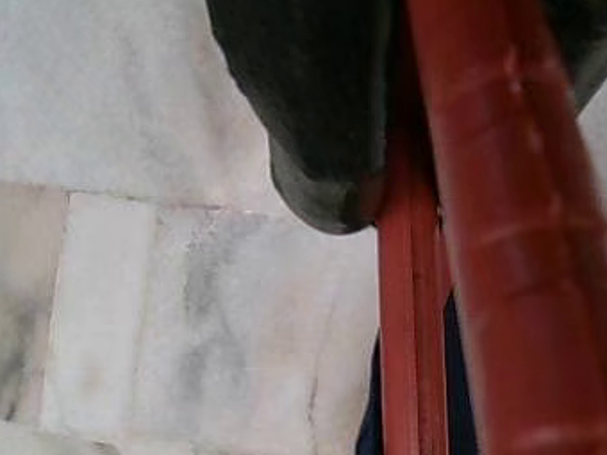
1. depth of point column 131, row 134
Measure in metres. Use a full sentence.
In camera coordinates, point column 131, row 134 has a depth of 0.778 metres.
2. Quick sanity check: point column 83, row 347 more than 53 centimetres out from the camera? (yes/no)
yes
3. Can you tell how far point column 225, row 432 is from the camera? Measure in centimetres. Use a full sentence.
The distance between the lens and point column 225, row 432 is 79.4 centimetres.
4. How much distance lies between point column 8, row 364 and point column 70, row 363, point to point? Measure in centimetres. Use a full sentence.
The vector from point column 8, row 364 to point column 70, row 363 has a length of 9.0 centimetres.
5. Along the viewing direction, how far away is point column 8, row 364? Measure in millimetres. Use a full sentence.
In this image, the depth of point column 8, row 364 is roughly 881 millimetres.
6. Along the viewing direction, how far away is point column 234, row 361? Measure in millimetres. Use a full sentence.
Point column 234, row 361 has a depth from the camera of 776 millimetres.
